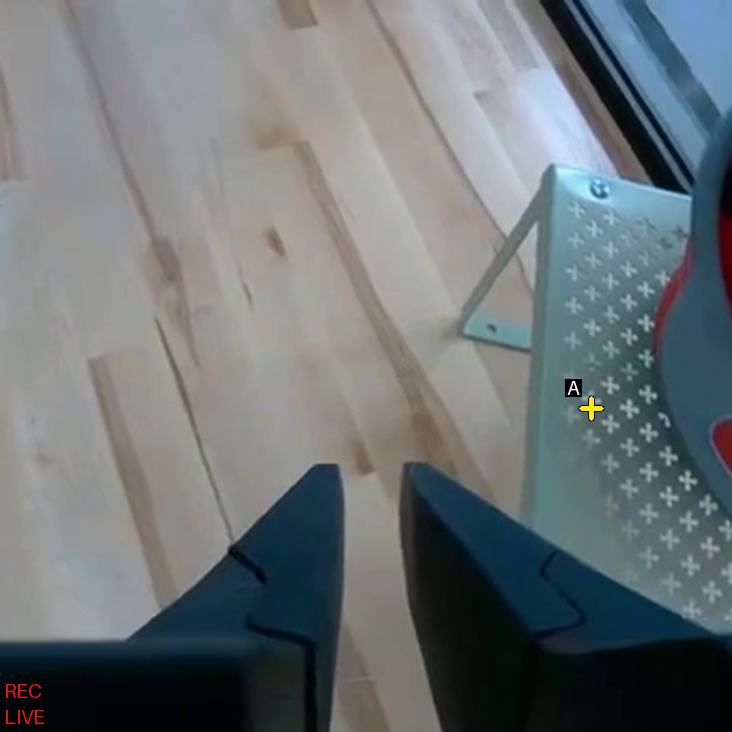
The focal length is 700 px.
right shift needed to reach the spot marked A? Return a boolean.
true
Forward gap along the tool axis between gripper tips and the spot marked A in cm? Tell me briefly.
Approx. 15.3 cm.
